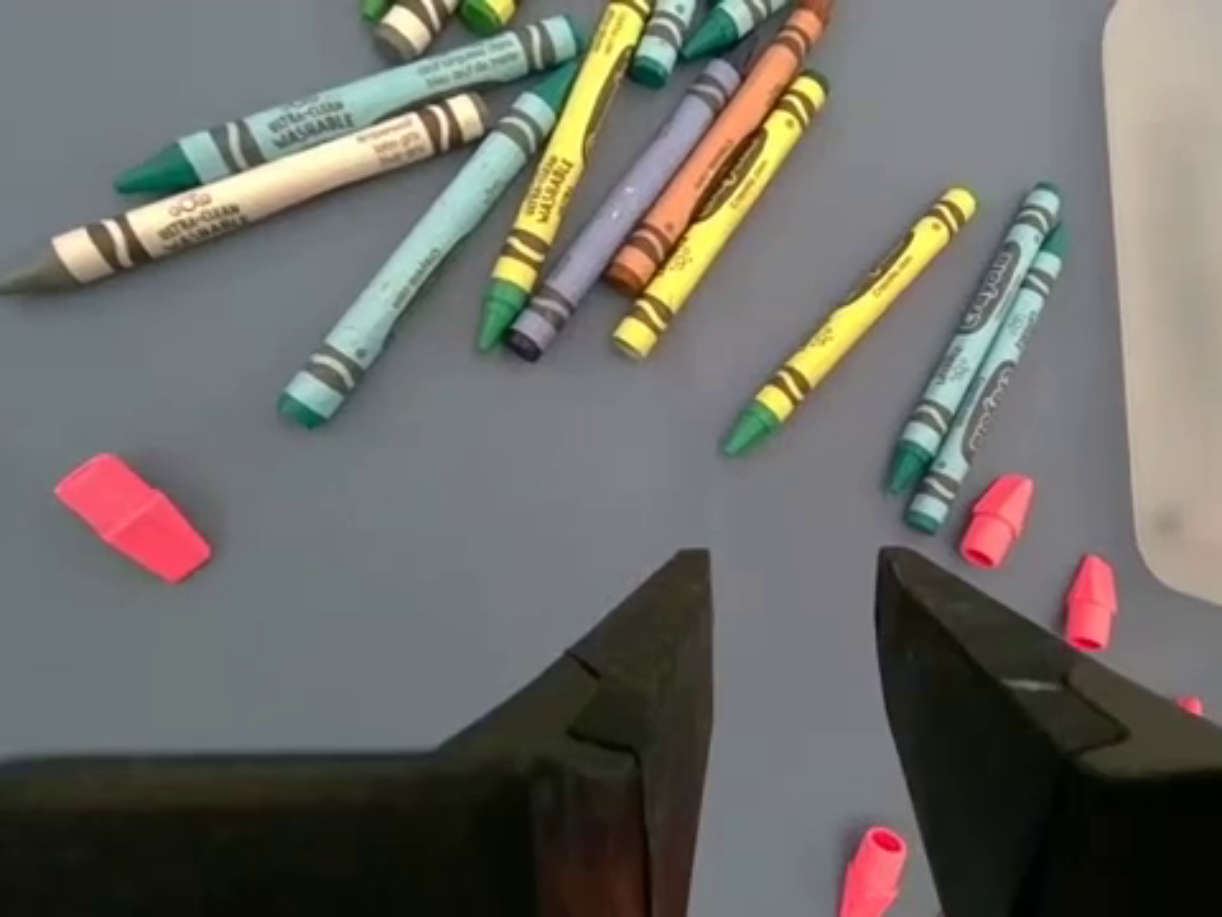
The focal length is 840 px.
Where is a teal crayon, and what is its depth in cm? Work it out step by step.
Position in the image: (347, 355)
Opposite edges: (294, 421), (575, 65)
Apparent size = √((575 - 294)² + (421 - 65)²) = 454 px
Physical size ≈ 9.2 cm
Depth = focal length · physical size / apparent size = 840 · 9.2 / 454 = 17.0 cm
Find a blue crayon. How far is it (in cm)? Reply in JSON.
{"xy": [973, 419], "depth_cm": 20.6}
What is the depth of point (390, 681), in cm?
16.4
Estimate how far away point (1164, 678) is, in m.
0.234
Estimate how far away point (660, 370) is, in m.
0.184
